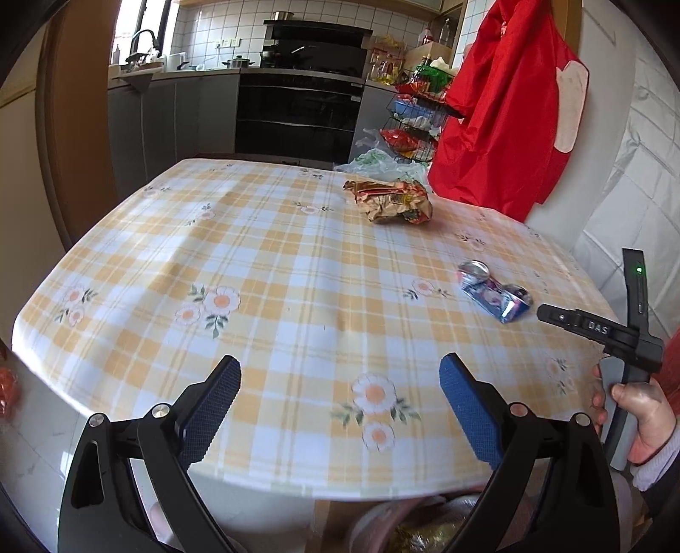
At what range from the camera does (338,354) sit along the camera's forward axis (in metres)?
0.23

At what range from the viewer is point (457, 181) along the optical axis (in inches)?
27.03

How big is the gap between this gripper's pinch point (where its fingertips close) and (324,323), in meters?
0.12

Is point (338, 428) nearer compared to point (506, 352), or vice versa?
point (338, 428)

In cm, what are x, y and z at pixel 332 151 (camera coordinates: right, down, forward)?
(-4.0, -99.3, 180.7)

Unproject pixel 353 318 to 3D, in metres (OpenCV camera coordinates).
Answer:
(0.016, 0.036, 0.263)

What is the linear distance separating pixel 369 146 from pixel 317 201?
43.80 inches

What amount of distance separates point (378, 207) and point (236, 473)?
36.7cm

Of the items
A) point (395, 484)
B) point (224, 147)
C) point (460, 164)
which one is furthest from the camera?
point (224, 147)

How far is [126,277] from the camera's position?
235mm

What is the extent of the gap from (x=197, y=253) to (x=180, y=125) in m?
1.71

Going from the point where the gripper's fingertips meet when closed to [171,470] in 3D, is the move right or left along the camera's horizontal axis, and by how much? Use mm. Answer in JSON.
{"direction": "left", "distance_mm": 42}

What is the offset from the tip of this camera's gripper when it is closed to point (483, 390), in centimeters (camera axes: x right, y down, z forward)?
(5.3, 0.5, -5.1)

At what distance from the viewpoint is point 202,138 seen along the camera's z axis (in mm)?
1646

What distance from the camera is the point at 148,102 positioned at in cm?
86.9

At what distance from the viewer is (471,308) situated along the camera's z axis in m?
0.31

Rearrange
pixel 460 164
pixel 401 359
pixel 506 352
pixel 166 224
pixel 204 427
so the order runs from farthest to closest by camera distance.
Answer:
pixel 460 164 > pixel 166 224 > pixel 506 352 > pixel 401 359 > pixel 204 427

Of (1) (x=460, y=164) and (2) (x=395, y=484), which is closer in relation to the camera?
(2) (x=395, y=484)

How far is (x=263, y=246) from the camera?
32.2 cm

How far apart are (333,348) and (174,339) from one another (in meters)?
0.15

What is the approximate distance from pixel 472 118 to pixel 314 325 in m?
0.61

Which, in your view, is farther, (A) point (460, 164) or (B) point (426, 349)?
(A) point (460, 164)

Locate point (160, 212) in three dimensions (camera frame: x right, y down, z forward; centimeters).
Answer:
(-28.8, -11.3, 34.2)

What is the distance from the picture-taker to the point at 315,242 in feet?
1.14

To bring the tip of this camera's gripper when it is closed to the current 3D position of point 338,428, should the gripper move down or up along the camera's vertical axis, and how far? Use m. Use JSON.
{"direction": "down", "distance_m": 0.077}

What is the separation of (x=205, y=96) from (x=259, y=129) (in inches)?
21.13

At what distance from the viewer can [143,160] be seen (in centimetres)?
104.6
